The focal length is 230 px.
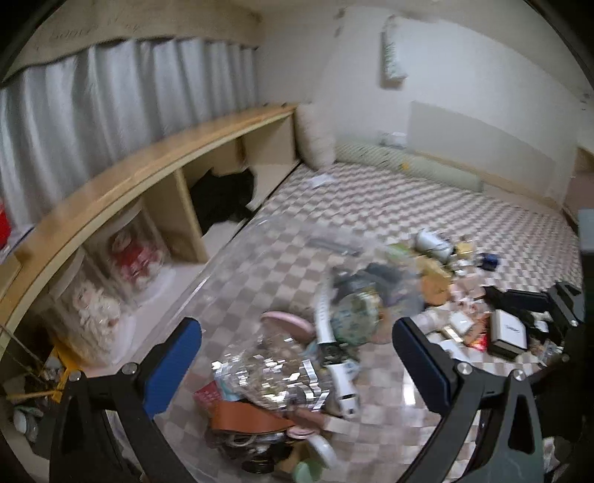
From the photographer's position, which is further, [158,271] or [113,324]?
[158,271]

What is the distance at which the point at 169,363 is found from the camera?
7.4cm

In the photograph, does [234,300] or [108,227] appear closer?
[108,227]

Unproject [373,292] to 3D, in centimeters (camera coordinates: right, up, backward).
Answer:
(13.0, -6.2, -35.9)

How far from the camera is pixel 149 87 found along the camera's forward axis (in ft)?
1.548

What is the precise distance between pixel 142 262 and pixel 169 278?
0.265ft

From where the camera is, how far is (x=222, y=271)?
0.541 metres

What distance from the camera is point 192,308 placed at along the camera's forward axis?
45.4cm

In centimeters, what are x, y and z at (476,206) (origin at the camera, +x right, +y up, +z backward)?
(89.2, 23.7, -83.9)

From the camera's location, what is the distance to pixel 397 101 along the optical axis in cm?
92.5

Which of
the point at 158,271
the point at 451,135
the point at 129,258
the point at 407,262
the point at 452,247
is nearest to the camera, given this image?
the point at 407,262

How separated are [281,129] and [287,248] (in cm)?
61.7

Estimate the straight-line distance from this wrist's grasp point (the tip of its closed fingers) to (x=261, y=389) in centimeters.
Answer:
20.2

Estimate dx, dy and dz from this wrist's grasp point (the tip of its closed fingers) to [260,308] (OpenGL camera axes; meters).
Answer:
(-0.072, -0.080, -0.341)

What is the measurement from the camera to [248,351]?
1.018ft

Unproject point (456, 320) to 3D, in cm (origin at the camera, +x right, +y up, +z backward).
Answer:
(36.2, -14.7, -40.2)

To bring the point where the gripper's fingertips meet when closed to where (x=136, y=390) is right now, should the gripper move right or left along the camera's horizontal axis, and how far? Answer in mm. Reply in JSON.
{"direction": "left", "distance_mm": 55}

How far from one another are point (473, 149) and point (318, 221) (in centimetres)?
109.4

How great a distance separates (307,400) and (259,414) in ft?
0.221

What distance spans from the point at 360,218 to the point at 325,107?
0.772m

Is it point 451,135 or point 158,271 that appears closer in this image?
point 158,271

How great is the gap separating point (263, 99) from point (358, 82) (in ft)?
1.852

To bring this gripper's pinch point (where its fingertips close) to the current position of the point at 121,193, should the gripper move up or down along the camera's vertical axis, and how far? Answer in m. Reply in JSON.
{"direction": "up", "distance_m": 0.128}

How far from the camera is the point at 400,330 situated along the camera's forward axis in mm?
96

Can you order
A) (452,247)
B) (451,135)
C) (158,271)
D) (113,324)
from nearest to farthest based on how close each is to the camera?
(113,324) < (158,271) < (452,247) < (451,135)

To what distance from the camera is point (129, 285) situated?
41.0 centimetres

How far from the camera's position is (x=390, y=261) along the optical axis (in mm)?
321
